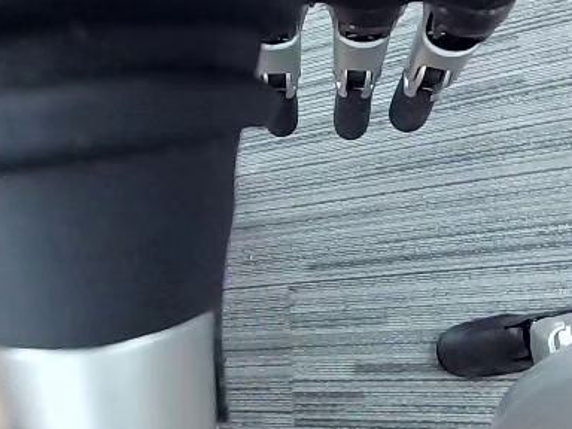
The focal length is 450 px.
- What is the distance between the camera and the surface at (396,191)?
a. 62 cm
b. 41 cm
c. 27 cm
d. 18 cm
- a. 62 cm
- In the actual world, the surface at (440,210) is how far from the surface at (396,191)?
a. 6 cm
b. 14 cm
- a. 6 cm
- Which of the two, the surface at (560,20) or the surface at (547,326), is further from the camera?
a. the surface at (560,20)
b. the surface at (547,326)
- a. the surface at (560,20)
